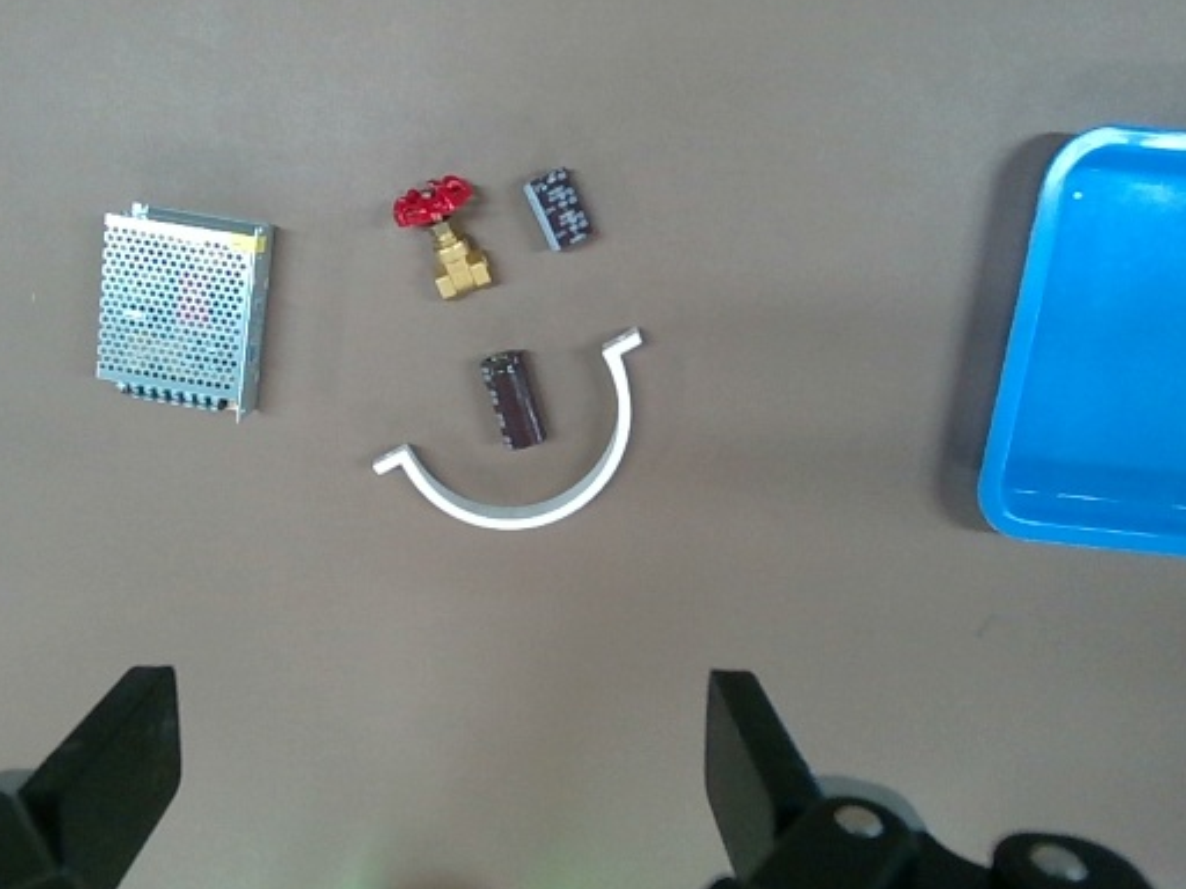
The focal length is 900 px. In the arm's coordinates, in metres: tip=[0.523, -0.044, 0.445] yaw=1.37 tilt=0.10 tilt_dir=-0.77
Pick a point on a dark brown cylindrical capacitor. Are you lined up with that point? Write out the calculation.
Dark brown cylindrical capacitor: pixel (503, 371)
Spot straight below the gripper: (517, 362)
Error right in the image ≈ -0.009 m
Error up in the image ≈ -0.005 m
Image right, in the arm's axes = (cos(yaw), sin(yaw)) = (cos(1.37), sin(1.37)) = (0.199, 0.980)
Image up, in the arm's axes = (-sin(yaw), cos(yaw)) = (-0.980, 0.199)
Move = error right × image right + error up × image up = -0.009 × (0.199, 0.980) + (-0.005) × (-0.980, 0.199) = (0.003, -0.010) m
Goal = tip + move = (0.523, -0.044) + (0.003, -0.010) = (0.526, -0.054) m
Distance to move = √(0.003² + (-0.010)²) = 0.010 m
Lined up (within 0.02 m)? 0.010 < 0.02, so yes
